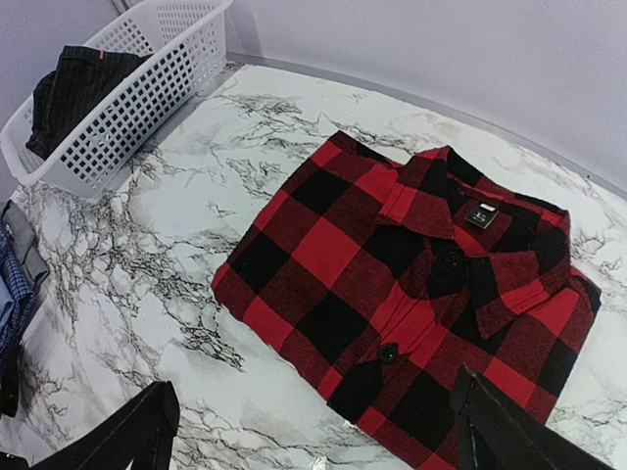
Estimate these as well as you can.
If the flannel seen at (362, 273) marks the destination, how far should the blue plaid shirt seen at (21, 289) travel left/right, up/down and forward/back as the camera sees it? 370 mm to the right, 38 mm up and 62 mm back
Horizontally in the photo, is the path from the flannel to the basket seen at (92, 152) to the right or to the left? Left
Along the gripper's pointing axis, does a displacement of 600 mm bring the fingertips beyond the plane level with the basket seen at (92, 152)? Yes
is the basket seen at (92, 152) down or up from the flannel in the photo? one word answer Up
